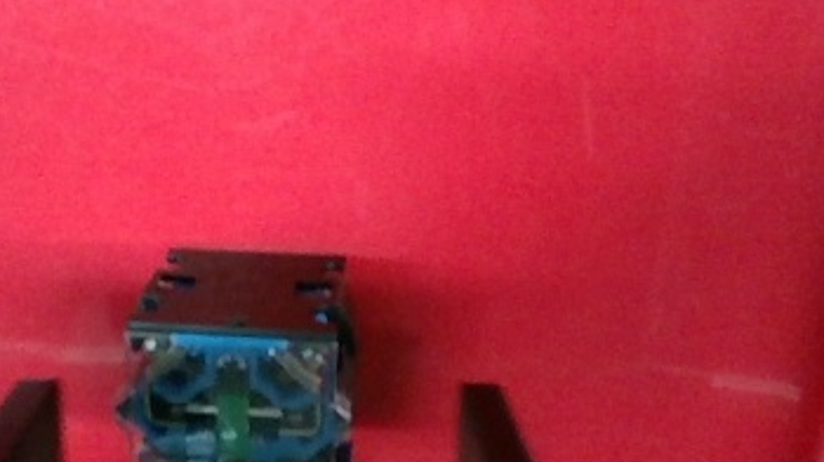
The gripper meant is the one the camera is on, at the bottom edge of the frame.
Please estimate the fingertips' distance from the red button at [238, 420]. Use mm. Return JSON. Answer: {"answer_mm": 27}
